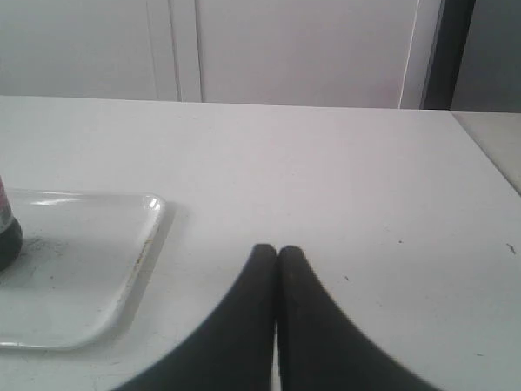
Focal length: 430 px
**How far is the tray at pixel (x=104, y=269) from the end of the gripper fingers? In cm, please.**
Roughly 30.3cm.

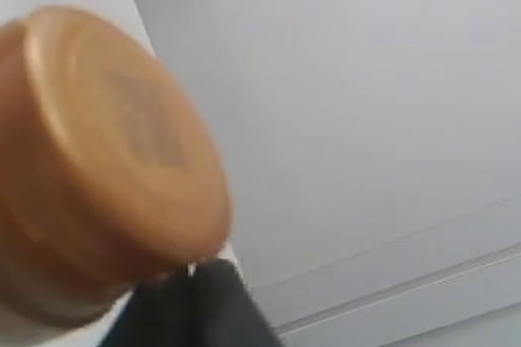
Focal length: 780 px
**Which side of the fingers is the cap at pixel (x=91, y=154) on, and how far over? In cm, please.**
Left: 1.2cm.

